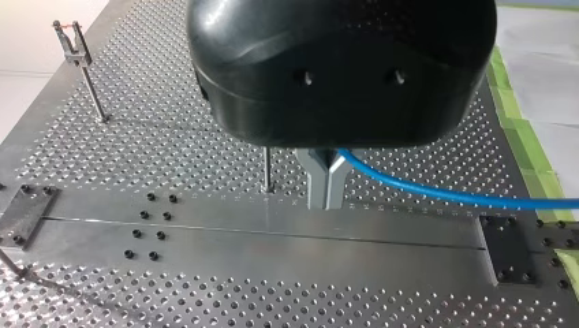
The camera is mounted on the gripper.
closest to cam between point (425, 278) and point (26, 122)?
point (425, 278)
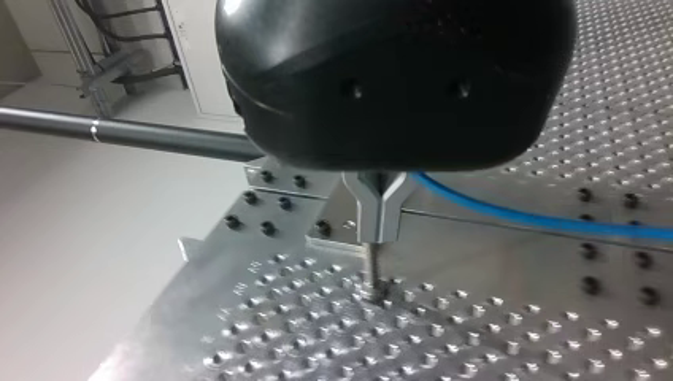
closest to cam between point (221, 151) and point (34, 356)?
point (221, 151)
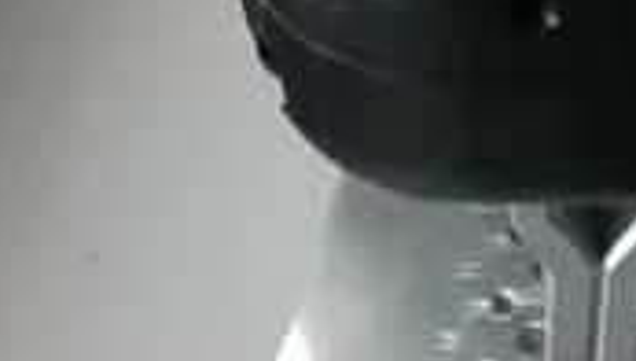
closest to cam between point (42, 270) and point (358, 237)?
point (358, 237)
